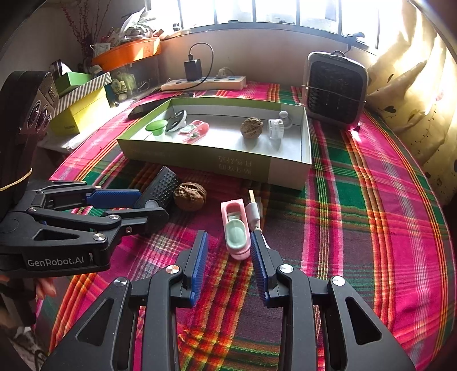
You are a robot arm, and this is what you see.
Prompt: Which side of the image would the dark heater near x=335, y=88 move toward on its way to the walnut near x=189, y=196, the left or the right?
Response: left

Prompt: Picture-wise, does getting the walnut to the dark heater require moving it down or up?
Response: up

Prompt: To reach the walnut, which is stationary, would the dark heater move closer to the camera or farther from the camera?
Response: closer

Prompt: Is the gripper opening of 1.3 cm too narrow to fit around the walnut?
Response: Yes

